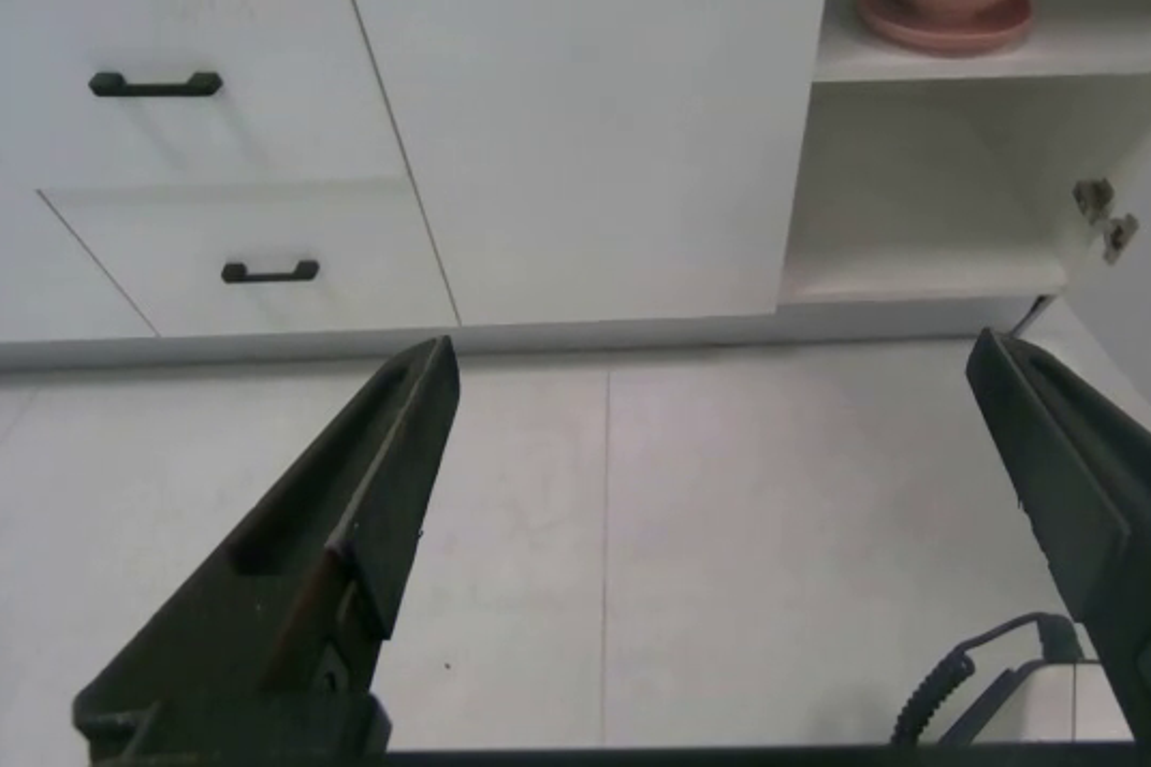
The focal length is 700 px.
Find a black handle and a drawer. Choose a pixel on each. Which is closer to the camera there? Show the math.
Black handle: pixel (112, 87), depth ≈ 59.3 cm
Drawer: pixel (164, 237), depth ≈ 73.3 cm
Comparison: 59.3 < 73.3
Answer: black handle
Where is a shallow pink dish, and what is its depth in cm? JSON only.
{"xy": [999, 26], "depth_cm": 65.4}
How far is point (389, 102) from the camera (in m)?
0.63
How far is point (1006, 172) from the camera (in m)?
0.98
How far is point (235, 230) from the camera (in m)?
0.73
